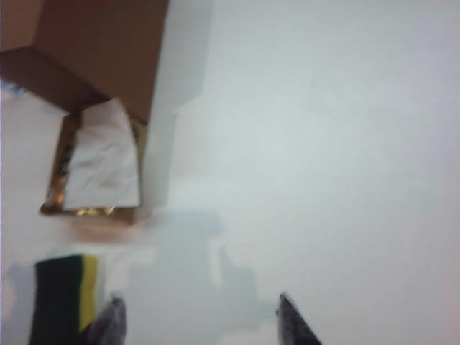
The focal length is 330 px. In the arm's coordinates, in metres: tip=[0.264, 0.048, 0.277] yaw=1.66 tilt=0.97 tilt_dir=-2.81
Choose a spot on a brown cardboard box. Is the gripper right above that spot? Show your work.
Brown cardboard box: pixel (83, 53)
Spot straight below the gripper: (313, 304)
Gap right in the picture ≈ -0.206 m
Gap up in the picture ≈ 0.243 m
Picture right, in the arm's axes = (cos(yaw), sin(yaw)) = (cos(1.66), sin(1.66)) = (-0.089, 0.996)
Picture up, in the arm's axes = (-sin(yaw), cos(yaw)) = (-0.996, -0.089)
Move = gap right × picture right + gap up × picture up = -0.206 × (-0.089, 0.996) + 0.243 × (-0.996, -0.089) = (-0.224, -0.227) m
New position = tip + move = (0.264, 0.048) + (-0.224, -0.227) = (0.040, -0.179) m
Distance to move = √((-0.224)² + (-0.227)²) = 0.319 m
Lined up (within 0.02 m)? 0.319 ≥ 0.02, so no
